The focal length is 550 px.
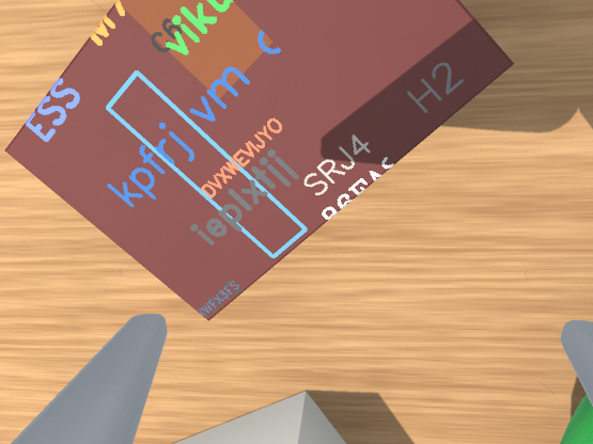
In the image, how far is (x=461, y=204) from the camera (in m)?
0.208

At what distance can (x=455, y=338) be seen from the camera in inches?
9.27

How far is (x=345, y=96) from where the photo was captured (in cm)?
16.5

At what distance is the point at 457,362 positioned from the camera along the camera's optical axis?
241mm

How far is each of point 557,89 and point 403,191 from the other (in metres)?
0.062

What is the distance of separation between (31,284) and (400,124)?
0.600 ft

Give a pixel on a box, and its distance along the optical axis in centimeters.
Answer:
[252,93], 16.8 centimeters

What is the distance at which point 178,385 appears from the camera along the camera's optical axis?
0.268 meters

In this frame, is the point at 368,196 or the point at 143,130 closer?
the point at 143,130

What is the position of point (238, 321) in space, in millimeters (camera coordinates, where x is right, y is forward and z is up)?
(-26, 246, -44)

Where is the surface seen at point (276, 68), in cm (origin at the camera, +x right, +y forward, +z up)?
(-0.6, 16.3, 4.6)

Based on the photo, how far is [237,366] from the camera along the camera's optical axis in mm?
258

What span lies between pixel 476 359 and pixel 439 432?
46mm

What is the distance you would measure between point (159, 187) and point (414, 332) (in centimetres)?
12.3

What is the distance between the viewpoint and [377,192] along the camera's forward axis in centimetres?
21.0

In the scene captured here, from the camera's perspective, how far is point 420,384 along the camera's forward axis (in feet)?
0.817
